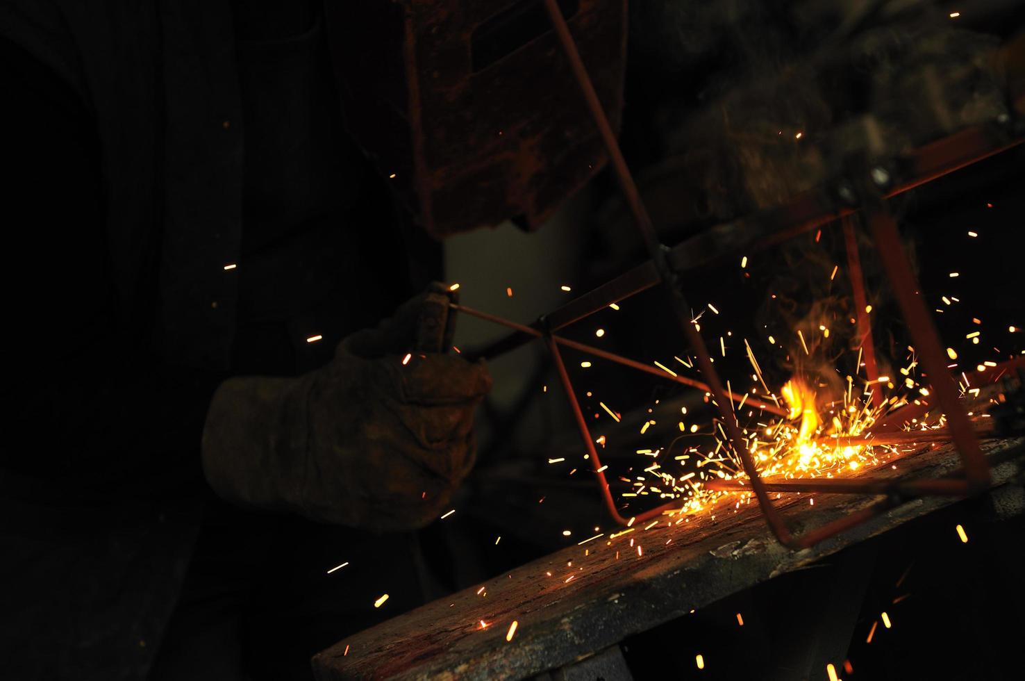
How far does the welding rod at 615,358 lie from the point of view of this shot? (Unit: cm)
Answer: ~86.5 cm
